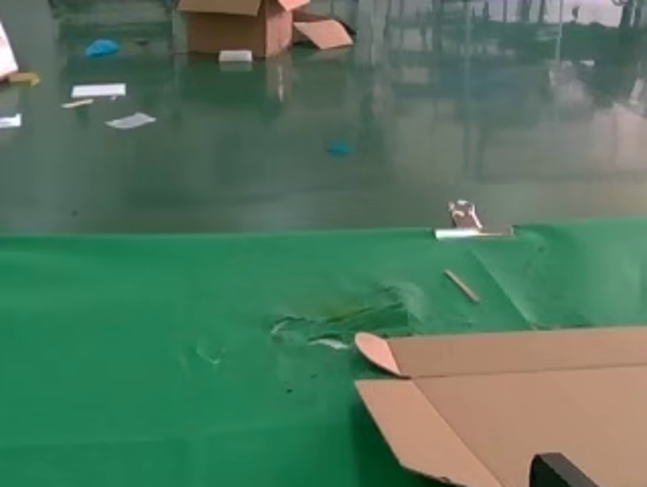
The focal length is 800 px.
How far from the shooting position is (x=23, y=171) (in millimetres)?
2785

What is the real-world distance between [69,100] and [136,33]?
1.249 metres

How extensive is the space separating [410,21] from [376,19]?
0.702 ft

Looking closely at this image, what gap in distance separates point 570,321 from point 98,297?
0.412 metres

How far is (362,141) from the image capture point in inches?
123.94

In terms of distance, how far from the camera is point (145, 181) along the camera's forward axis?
272.2 cm

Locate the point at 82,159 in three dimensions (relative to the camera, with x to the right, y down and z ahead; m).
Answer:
(-0.907, -0.314, 2.901)

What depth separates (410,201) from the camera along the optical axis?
2.635 m

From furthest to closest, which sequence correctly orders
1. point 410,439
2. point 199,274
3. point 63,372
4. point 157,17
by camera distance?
point 157,17, point 199,274, point 63,372, point 410,439

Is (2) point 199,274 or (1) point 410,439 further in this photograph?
(2) point 199,274

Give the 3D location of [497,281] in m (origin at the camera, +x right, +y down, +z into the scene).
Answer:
(0.160, 0.033, 0.775)

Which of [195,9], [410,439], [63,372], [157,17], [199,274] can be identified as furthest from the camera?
[157,17]

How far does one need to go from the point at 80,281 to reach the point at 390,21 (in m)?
4.422

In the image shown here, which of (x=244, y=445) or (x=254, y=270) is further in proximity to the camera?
(x=254, y=270)

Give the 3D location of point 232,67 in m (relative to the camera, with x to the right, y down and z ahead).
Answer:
(-0.467, -0.896, 3.985)

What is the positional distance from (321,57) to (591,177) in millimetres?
1745

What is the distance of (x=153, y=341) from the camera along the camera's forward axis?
2.147 feet

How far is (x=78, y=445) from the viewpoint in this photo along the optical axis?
54.0 cm

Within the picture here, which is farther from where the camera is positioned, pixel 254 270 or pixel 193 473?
pixel 254 270

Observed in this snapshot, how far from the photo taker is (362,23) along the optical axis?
4.826 meters

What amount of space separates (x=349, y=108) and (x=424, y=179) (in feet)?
2.527

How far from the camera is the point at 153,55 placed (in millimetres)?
4169

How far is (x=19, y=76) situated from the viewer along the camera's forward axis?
376.2 cm
